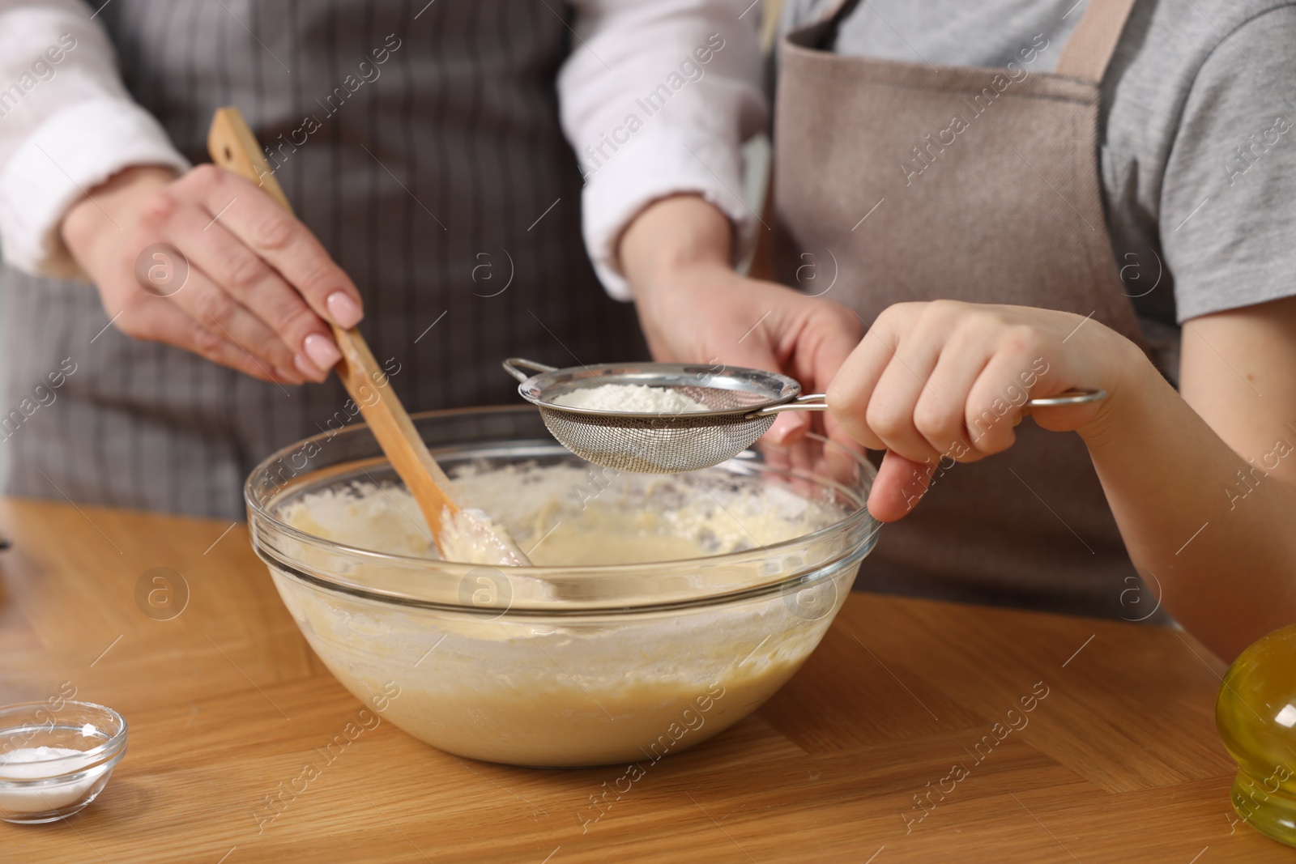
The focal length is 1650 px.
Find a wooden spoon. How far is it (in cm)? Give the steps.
Pixel: (371, 384)
Edges: (215, 116), (479, 563)
Size in the image = sqrt((479 - 215)^2 + (563 - 116)^2) = 519 px
Physical size: about 21.9 cm
Depth = focal length * physical size / size in the image = 1650 * 21.9 / 519 = 69.6 cm
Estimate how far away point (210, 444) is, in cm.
97.9
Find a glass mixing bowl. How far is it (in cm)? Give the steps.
Pixel: (567, 618)
Edges: (282, 597), (841, 597)
Size in the image = 841 - 282 = 559 px
Physical size: about 20.1 cm
Depth = focal length * physical size / size in the image = 1650 * 20.1 / 559 = 59.3 cm
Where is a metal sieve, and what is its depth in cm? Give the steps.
Pixel: (675, 430)
Edges: (520, 394), (1106, 394)
Size in the image = 1106 - 520 = 586 px
Physical size: about 22.9 cm
Depth = focal length * physical size / size in the image = 1650 * 22.9 / 586 = 64.5 cm
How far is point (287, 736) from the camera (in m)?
0.635
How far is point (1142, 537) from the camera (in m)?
0.662
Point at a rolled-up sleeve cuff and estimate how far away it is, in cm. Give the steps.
Pixel: (654, 183)
Edges: (583, 215), (740, 164)
Size in the image = sqrt((740 - 583)^2 + (215 - 164)^2) = 165 px
Physical size: about 8.8 cm
Depth = focal length * physical size / size in the image = 1650 * 8.8 / 165 = 88.0 cm
